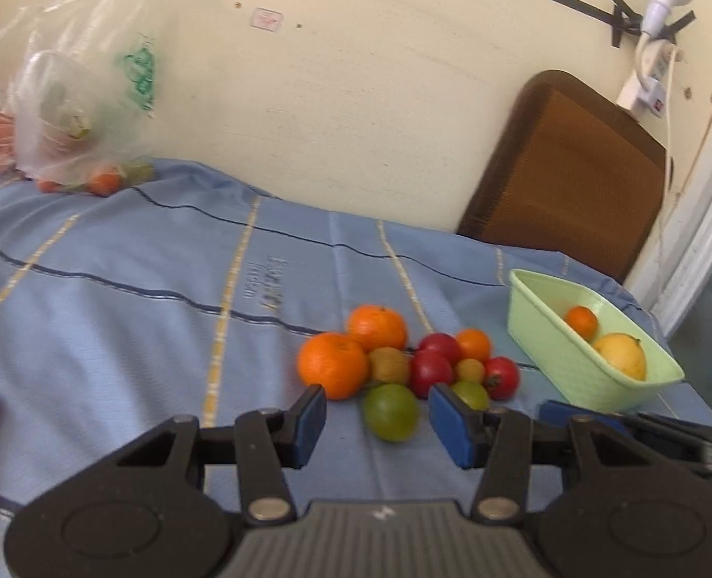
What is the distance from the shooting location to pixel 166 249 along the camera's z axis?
28.9 centimetres

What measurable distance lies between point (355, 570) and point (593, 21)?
0.648 meters

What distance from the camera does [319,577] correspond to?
0.043 meters

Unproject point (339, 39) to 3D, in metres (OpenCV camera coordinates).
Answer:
(-0.025, -0.296, 0.390)

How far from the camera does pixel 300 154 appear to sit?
465mm

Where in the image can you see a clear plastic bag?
(62, 101)

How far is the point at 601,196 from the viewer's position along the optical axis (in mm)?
516

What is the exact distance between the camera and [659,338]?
19.57 inches

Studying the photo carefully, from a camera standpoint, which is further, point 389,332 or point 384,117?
point 384,117

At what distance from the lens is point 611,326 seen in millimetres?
388

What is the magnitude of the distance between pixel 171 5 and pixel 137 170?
209 mm

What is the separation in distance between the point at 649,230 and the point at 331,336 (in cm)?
68.5

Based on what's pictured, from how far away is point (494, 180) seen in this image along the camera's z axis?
0.489 metres

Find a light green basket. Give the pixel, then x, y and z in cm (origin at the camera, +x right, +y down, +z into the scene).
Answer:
(576,371), at (17.7, 6.6, 27.1)

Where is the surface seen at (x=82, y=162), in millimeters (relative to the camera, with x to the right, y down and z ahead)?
(-284, -132, 310)

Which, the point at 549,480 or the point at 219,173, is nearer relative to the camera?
the point at 549,480

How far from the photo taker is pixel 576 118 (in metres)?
0.437

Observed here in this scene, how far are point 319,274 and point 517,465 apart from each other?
0.284 m

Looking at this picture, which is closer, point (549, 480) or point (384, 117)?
point (549, 480)
